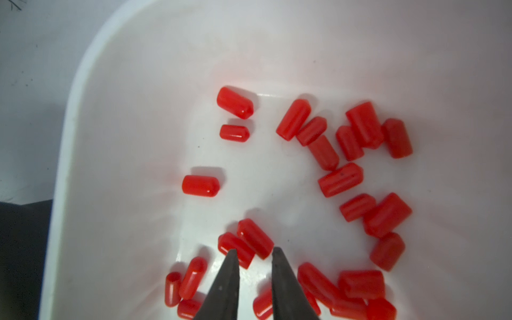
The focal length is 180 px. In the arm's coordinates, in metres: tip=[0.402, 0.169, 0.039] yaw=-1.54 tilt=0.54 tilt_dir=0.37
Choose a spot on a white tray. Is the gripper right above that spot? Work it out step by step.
White tray: pixel (83, 111)
Going straight down, the gripper lands at: (258, 247)
Error right in the picture ≈ -0.056 m
Error up in the picture ≈ 0.064 m
Picture right, in the arm's axes = (cos(yaw), sin(yaw)) = (cos(-1.54), sin(-1.54)) = (0.031, -1.000)
Picture up, in the arm's axes = (-sin(yaw), cos(yaw)) = (1.000, 0.031)
Move = error right × picture right + error up × picture up = -0.056 × (0.031, -1.000) + 0.064 × (1.000, 0.031) = (0.062, 0.058) m
Target = tip + move = (0.402, 0.169) + (0.062, 0.058) = (0.464, 0.227) m
Distance to move = √(0.062² + 0.058²) = 0.085 m
Lined up (within 0.02 m)? 0.085 ≥ 0.02, so no
